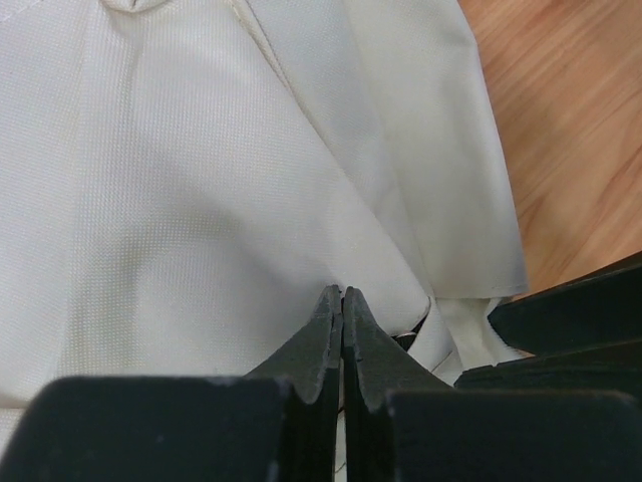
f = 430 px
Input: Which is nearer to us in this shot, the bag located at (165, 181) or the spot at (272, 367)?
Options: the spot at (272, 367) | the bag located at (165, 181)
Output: the spot at (272, 367)
